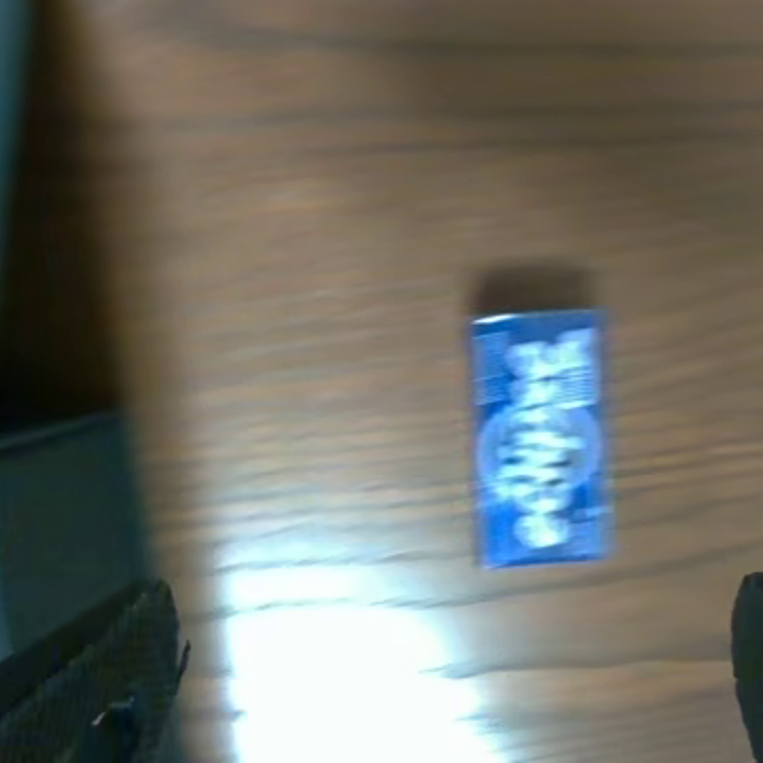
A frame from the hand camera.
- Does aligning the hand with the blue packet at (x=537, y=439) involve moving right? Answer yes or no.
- Yes
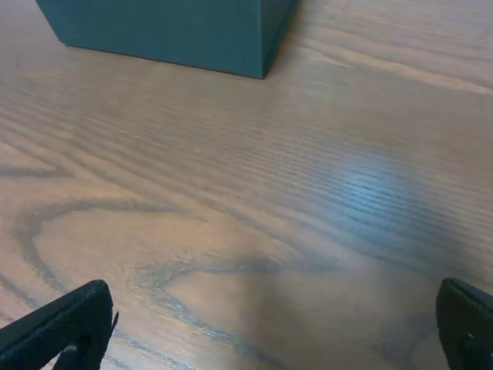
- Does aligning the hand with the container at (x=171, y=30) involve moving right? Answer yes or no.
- No
